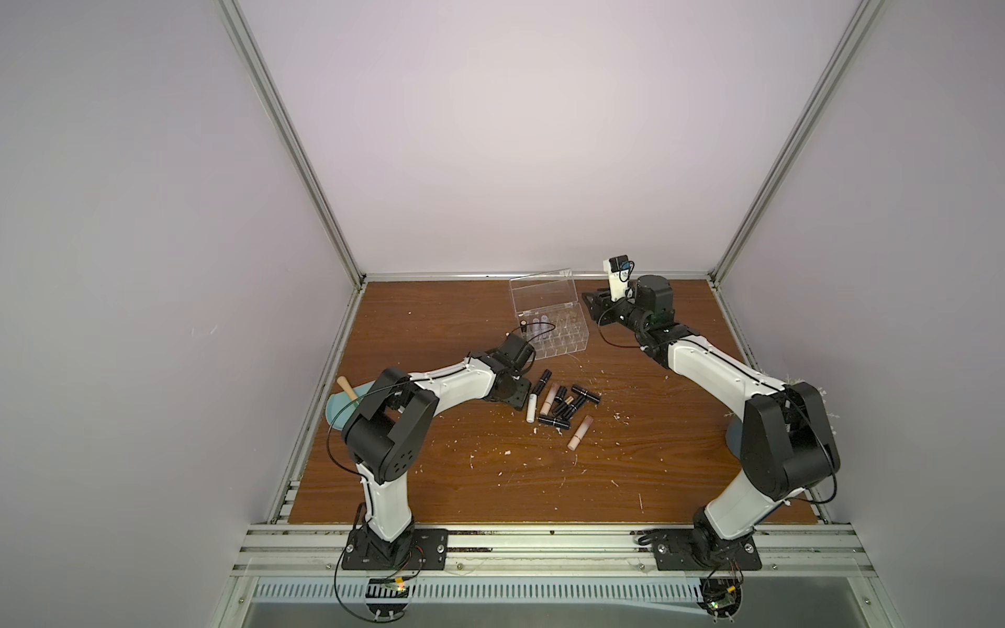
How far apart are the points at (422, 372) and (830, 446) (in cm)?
54.4
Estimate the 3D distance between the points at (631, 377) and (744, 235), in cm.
54.5
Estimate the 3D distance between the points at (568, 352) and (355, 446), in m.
0.647
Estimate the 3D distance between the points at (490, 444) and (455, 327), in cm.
36.8
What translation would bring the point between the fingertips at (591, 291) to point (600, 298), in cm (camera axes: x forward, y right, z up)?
-10.3, -0.1, -2.1
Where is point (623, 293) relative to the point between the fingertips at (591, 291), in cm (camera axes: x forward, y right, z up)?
-9.7, 4.8, -0.9
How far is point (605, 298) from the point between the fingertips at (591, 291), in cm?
11.1
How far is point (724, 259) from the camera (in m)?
1.200
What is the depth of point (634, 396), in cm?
96.6
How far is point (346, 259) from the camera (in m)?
1.183
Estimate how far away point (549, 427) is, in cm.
91.0
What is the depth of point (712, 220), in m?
1.104
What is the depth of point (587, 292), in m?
0.867
